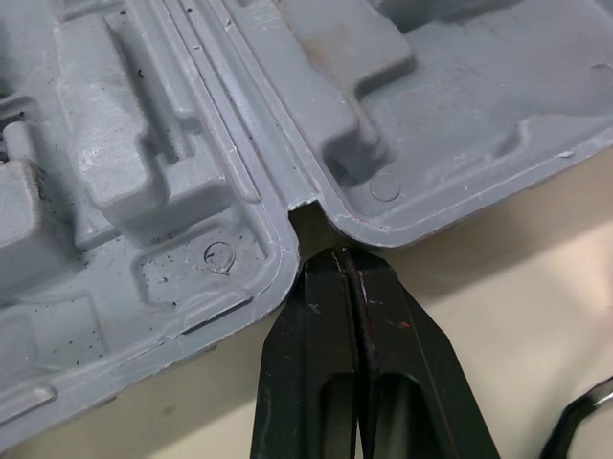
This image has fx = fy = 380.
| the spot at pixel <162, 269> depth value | 97 millimeters |
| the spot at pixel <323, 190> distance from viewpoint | 83 millimeters |
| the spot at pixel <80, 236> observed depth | 97 millimeters |
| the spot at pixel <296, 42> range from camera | 103 millimeters |
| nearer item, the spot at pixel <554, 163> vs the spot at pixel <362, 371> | the spot at pixel <362, 371> |
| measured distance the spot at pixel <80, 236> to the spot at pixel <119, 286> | 17 millimeters |
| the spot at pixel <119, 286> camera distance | 95 millimeters |
